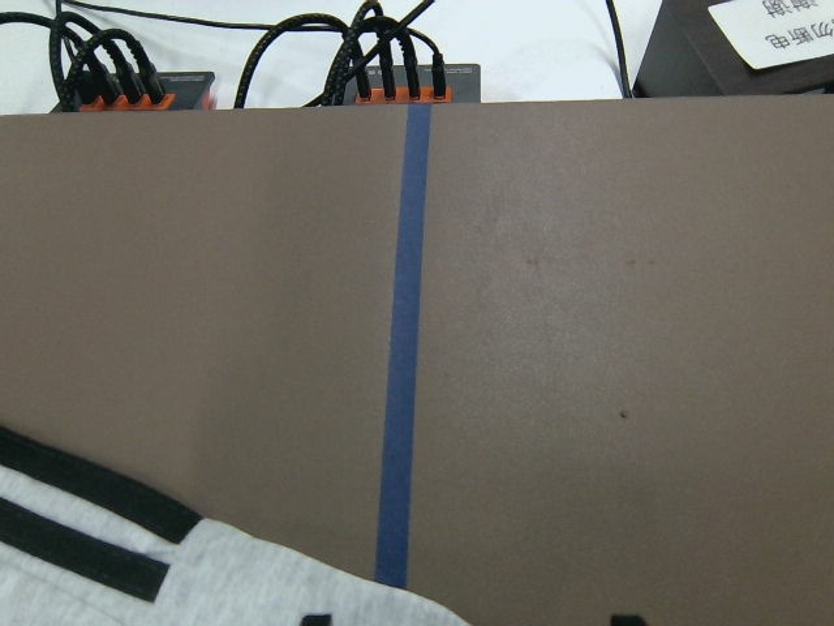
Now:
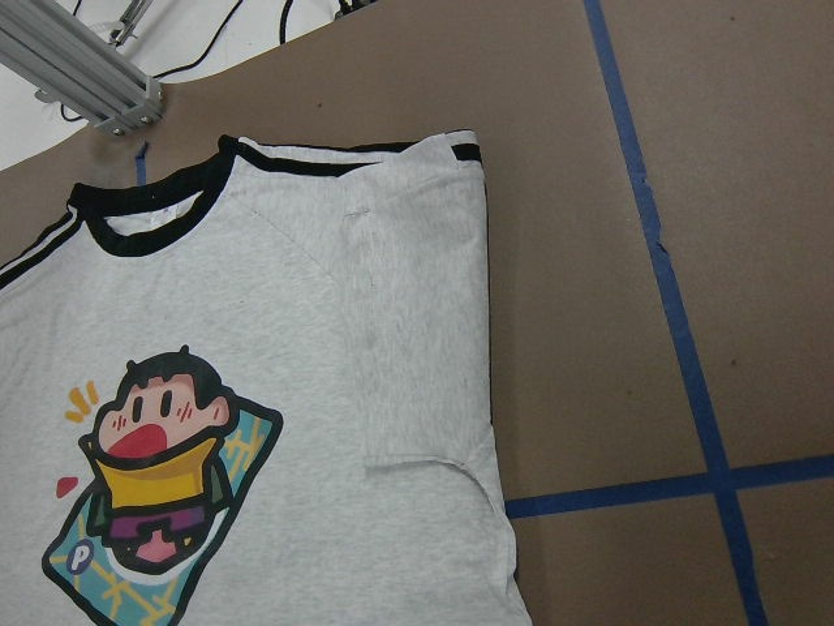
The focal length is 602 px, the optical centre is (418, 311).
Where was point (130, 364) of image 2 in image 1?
out of view
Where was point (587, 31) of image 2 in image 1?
[389, 321]
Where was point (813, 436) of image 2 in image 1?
out of view
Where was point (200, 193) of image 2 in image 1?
out of view
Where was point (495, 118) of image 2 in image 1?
[185, 429]
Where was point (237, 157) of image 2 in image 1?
out of view
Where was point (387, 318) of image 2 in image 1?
out of view
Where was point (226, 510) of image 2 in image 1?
out of view
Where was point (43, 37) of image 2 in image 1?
out of view
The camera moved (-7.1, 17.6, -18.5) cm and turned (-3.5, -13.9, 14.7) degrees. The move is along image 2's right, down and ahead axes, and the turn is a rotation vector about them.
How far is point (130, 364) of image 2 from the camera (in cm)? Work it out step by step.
Same point in image 1: out of view, so can't triangulate
Estimated depth: about 47.7 cm
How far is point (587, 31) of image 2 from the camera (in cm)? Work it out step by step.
Same point in image 1: (389, 321)
Lens distortion: small
Corrected for the turn = (389, 321) rotated by (3.5, 13.9, -14.7) degrees = (534, 272)
Disparity in y = 272 - 31 = 241 px
Pixels from centre = 272 - 311 = -39 px
Depth = (focal length * move down - pixels from centre * move ahead) / disparity = (602 * 17.6 - (-39) * (-18.5)) / 241 = (10595.2 - 721.5) / 241 = 9873.7 / 241 = 41.0 cm
